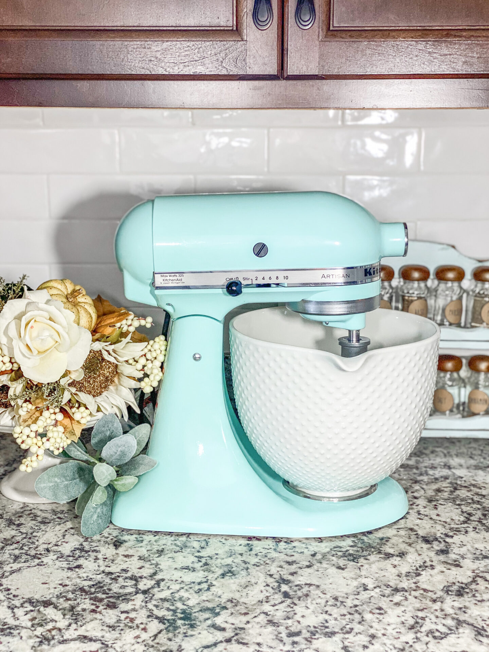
Operator: Edge to edge, how wide is the white hobnail ceramic bowl located at (333, 397)? Answer in cm.
Robot: 20.4 cm.
Operator: Set the gripper width for the glass spice jar located at (448, 295): how wide is it? Answer in cm.
Robot: 4.0 cm.
Operator: which of the chrome trim band on mixer located at (269, 278) and the glass spice jar located at (448, 295) does the camera see from farther away
Robot: The glass spice jar.
Operator: How long is the metal bowl base ring located at (330, 494) from one end to the other? Answer in cm.
Robot: 9.5 cm.
Operator: I want to know how far the metal bowl base ring located at (330, 494) is from the camera. Answer in cm.
Robot: 102.2 cm.
